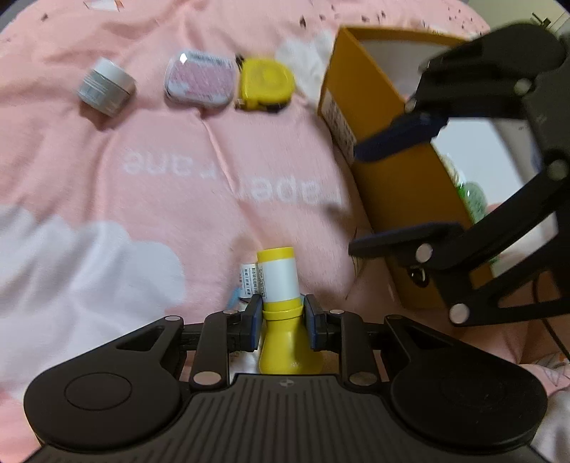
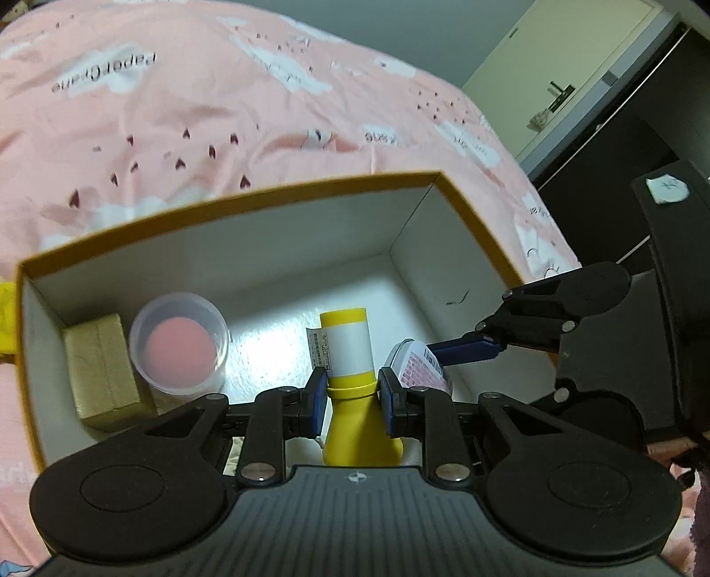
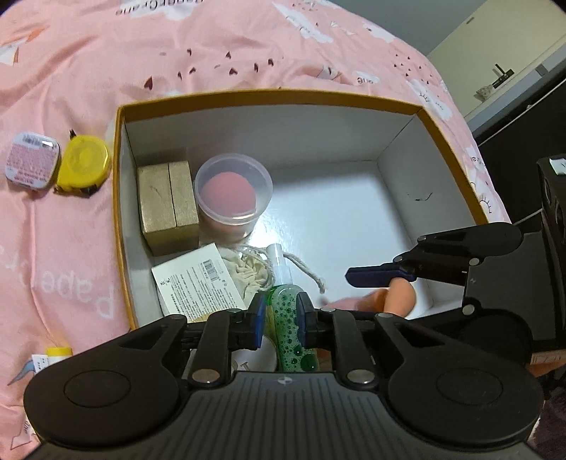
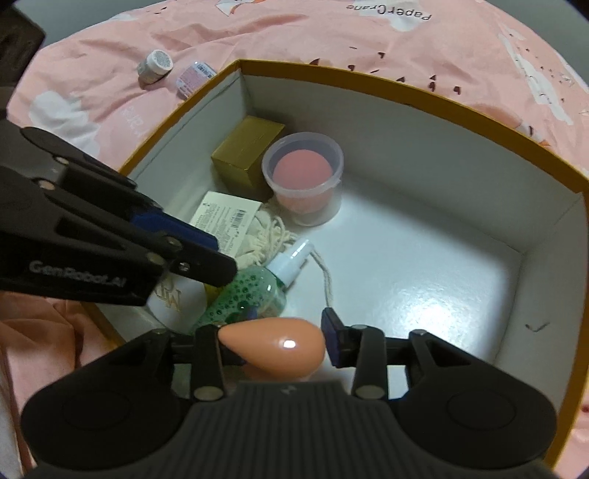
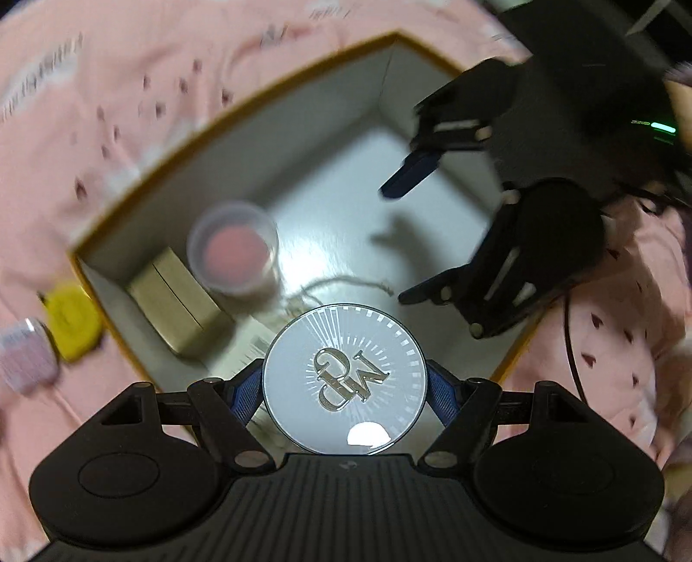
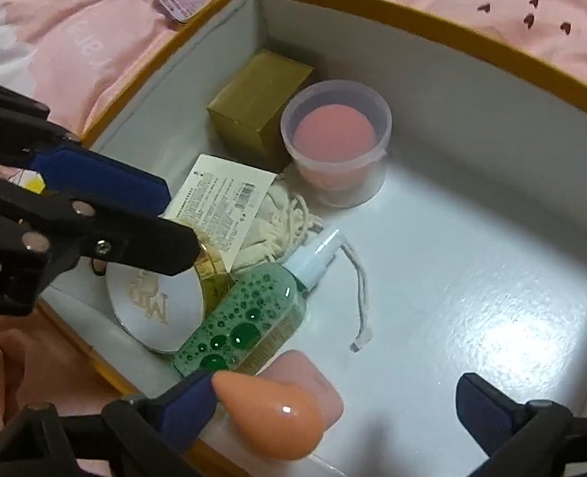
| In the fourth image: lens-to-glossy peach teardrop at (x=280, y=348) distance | 10 centimetres |
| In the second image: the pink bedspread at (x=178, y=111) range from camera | 31 centimetres |
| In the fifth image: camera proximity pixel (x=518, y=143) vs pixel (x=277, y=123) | Pixel (x=518, y=143) |
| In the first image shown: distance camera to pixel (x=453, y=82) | 9 centimetres |
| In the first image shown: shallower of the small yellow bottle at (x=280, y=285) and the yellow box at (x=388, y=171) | The small yellow bottle |
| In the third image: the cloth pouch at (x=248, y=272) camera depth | 21 centimetres |
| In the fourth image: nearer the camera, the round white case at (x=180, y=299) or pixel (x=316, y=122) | The round white case at (x=180, y=299) |
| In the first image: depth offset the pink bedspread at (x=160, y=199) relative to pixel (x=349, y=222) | -5 centimetres |
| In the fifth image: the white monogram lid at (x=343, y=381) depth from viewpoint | 12 centimetres |
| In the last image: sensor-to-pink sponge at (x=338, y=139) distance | 24 centimetres |
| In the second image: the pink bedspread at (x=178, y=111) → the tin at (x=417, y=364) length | 39 centimetres |
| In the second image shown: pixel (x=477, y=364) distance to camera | 26 centimetres |
